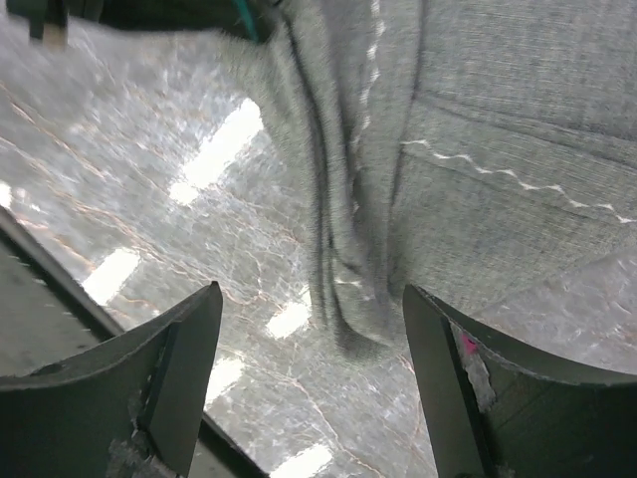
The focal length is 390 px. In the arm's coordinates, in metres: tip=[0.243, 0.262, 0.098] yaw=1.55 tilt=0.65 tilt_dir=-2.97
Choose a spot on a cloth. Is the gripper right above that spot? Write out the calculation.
Cloth: pixel (454, 134)
Where the gripper would land: (331, 246)
Error right in the image ~ 0.065 m
Error up in the image ~ 0.061 m
Image right, in the arm's axes = (cos(yaw), sin(yaw)) = (cos(1.55), sin(1.55)) = (0.021, 1.000)
Image up, in the arm's axes = (-sin(yaw), cos(yaw)) = (-1.000, 0.021)
Move = error right * image right + error up * image up = 0.065 * (0.021, 1.000) + 0.061 * (-1.000, 0.021) = (-0.060, 0.066) m
Target = tip + move = (0.243, 0.262) + (-0.060, 0.066) = (0.183, 0.328) m
Distance to move = sqrt((-0.060)**2 + 0.066**2) = 0.089 m
Lined up (within 0.02 m)? 0.089 >= 0.02, so no
